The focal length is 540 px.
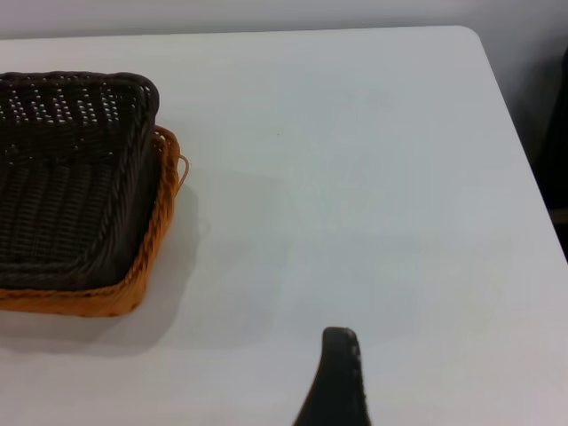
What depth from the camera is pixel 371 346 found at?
48.8 centimetres

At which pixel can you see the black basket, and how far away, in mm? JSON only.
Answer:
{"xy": [62, 186], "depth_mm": 562}

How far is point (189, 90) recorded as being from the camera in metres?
0.679

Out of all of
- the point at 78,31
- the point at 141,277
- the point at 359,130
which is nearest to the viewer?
the point at 141,277

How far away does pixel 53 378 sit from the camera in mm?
483

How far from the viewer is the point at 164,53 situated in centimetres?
72.1

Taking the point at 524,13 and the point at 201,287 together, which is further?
the point at 524,13

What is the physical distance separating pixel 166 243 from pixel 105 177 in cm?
9.6

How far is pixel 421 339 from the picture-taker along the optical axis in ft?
1.610

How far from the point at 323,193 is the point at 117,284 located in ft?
0.818

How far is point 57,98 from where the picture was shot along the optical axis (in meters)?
0.505

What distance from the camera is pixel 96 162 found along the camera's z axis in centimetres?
57.2

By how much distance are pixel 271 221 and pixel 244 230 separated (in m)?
0.030

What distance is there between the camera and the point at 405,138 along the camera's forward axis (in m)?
0.627

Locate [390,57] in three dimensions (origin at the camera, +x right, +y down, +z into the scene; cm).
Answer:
(14.5, -20.9, 70.7)

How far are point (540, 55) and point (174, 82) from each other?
57.2 cm

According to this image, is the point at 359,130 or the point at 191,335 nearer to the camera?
the point at 191,335

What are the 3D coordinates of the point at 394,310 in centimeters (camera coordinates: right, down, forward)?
(10.8, 8.7, 50.8)
